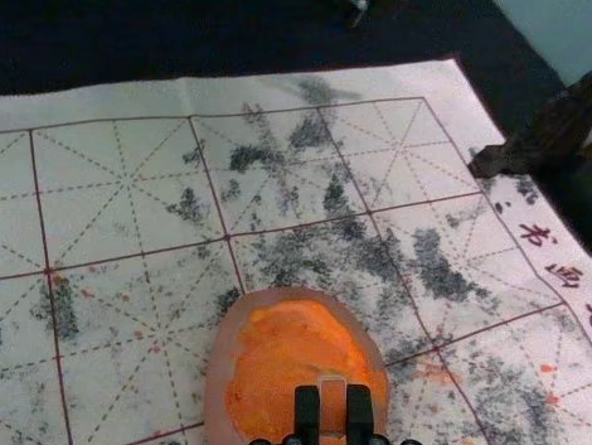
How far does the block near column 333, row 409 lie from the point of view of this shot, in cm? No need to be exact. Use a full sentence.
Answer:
From the viewpoint of this photo, the block near column 333, row 409 is 15cm away.
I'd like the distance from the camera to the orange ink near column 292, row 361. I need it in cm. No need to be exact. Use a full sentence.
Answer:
The estimated depth of the orange ink near column 292, row 361 from the camera is 25cm.
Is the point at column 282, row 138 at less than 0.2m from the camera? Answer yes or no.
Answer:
No.
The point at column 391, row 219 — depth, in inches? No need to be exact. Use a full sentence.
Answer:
The point at column 391, row 219 sits 13in from the camera.
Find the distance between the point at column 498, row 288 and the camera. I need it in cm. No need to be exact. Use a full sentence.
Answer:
The point at column 498, row 288 sits 32cm from the camera.
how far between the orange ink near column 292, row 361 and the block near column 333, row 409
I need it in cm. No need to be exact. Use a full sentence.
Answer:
In the real scene, the orange ink near column 292, row 361 and the block near column 333, row 409 are separated by 10cm, point to point.
